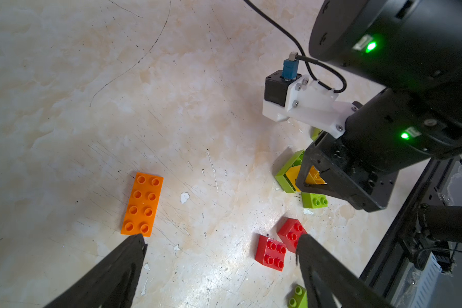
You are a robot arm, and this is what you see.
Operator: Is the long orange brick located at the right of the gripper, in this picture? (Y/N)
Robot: N
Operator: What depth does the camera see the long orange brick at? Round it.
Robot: About 20 centimeters.
